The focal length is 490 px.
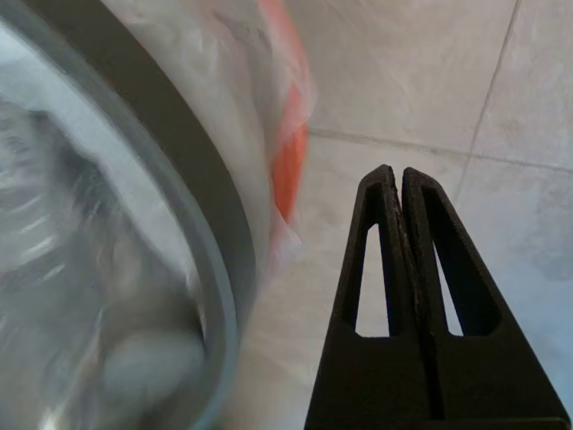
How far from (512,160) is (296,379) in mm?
371

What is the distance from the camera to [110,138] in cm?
13.1

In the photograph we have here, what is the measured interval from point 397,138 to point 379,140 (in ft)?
0.055

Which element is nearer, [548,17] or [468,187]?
[548,17]

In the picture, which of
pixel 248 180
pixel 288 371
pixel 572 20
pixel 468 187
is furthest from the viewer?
pixel 288 371

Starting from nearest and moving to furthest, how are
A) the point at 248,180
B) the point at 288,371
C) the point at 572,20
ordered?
the point at 248,180
the point at 572,20
the point at 288,371

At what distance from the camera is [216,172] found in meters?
0.143

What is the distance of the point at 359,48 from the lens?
1.270ft

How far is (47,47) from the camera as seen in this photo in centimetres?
11.5

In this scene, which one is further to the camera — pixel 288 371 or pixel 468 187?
pixel 288 371

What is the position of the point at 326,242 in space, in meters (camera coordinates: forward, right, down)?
(0.498, 0.043, 0.028)

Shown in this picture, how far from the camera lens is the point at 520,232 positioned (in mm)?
470

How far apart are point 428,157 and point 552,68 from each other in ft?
0.426

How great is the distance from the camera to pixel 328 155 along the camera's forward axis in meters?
0.445

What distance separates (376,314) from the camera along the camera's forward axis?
550 mm

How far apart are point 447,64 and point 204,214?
31.7 centimetres

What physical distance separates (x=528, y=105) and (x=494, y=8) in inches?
3.60

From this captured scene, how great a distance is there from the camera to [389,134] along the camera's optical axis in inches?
16.77

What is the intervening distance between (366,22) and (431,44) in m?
0.056

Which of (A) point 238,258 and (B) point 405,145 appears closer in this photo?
(A) point 238,258

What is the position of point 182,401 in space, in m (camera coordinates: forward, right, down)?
(0.209, -0.041, 0.076)

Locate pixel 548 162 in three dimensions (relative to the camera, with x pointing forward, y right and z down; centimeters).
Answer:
(42.4, 24.6, -4.9)

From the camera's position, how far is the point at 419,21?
1.209 ft
